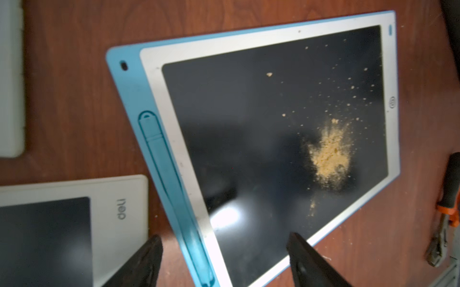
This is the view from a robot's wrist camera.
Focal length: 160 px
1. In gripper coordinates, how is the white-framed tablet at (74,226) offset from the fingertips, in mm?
81 millimetres left, then 14 millimetres up, then 3 millimetres back.
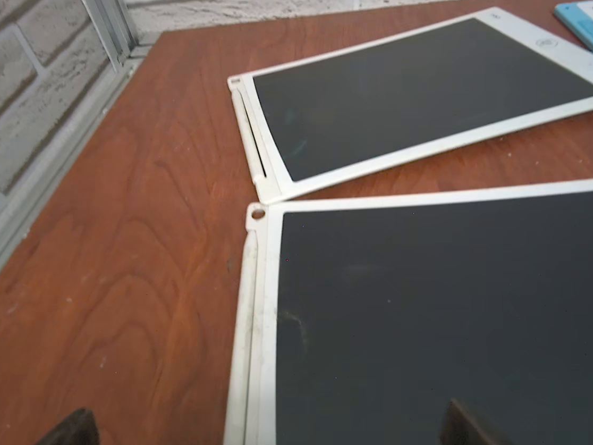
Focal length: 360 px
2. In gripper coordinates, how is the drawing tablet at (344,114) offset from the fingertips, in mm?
51 millimetres right, then 32 millimetres up, then 200 millimetres forward.
